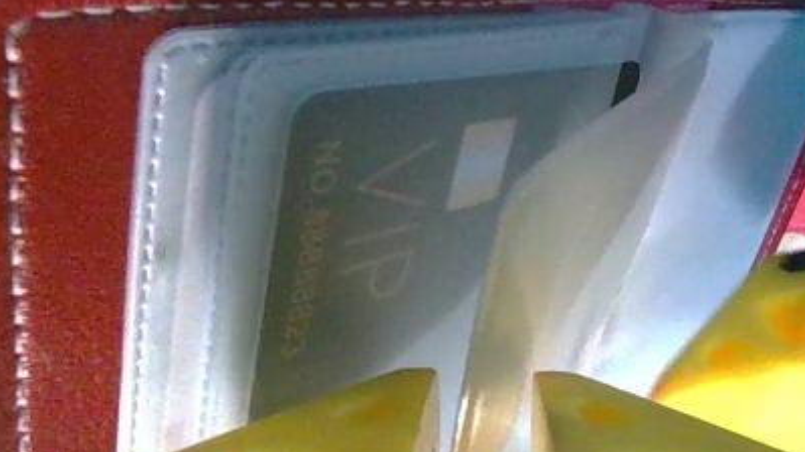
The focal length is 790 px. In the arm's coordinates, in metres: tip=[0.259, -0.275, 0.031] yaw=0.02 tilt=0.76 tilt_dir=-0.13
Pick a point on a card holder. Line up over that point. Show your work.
Card holder: at (51, 287)
Where the gripper would land: (430, 362)
Offset right in the picture ≈ -0.035 m
Offset up in the picture ≈ 0.033 m
Picture right, in the arm's axes = (cos(yaw), sin(yaw)) = (cos(0.02), sin(0.02)) = (1.000, 0.020)
Picture up, in the arm's axes = (-sin(yaw), cos(yaw)) = (-0.020, 1.000)
Move = offset right × picture right + offset up × picture up = -0.035 × (1.000, 0.020) + 0.033 × (-0.020, 1.000) = (-0.036, 0.032) m
Goal = tip + move = (0.259, -0.275) + (-0.036, 0.032) = (0.223, -0.243) m
Length of the move = √((-0.036)² + 0.032²) = 0.048 m
Lined up already (within 0.02 m)? 0.048 ≥ 0.02, so no
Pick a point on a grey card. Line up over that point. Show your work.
Grey card: at (394, 247)
Where the gripper would land: (430, 362)
Offset right in the picture ≈ -0.005 m
Offset up in the picture ≈ 0.022 m
Picture right, in the arm's axes = (cos(yaw), sin(yaw)) = (cos(0.02), sin(0.02)) = (1.000, 0.020)
Picture up, in the arm's axes = (-sin(yaw), cos(yaw)) = (-0.020, 1.000)
Move = offset right × picture right + offset up × picture up = -0.005 × (1.000, 0.020) + 0.022 × (-0.020, 1.000) = (-0.005, 0.022) m
Goal = tip + move = (0.259, -0.275) + (-0.005, 0.022) = (0.254, -0.253) m
Length of the move = √((-0.005)² + 0.022²) = 0.023 m
Lined up already (within 0.02 m)? 0.023 ≥ 0.02, so no
